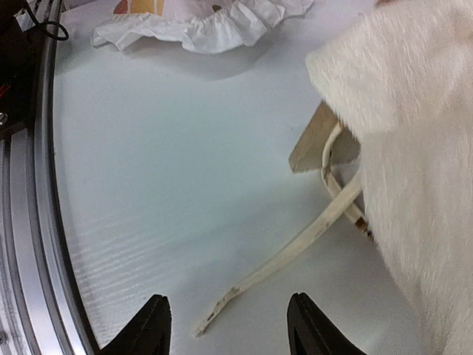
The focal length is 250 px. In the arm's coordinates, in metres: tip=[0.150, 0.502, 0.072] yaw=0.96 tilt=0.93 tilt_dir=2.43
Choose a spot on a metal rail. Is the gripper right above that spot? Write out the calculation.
Metal rail: at (29, 185)
Going straight down, the gripper lands at: (216, 302)
Error right in the picture ≈ -0.162 m
Error up in the picture ≈ 0.077 m
Picture right, in the arm's axes = (cos(yaw), sin(yaw)) = (cos(0.96), sin(0.96)) = (0.574, 0.819)
Picture up, in the arm's axes = (-sin(yaw), cos(yaw)) = (-0.819, 0.574)
Move = error right · picture right + error up · picture up = -0.162 · (0.574, 0.819) + 0.077 · (-0.819, 0.574) = (-0.156, -0.088) m
New position = tip + move = (0.150, 0.502) + (-0.156, -0.088) = (-0.006, 0.414) m
Length of the move = √((-0.156)² + (-0.088)²) = 0.179 m
Lined up (within 0.02 m)? 0.179 ≥ 0.02, so no
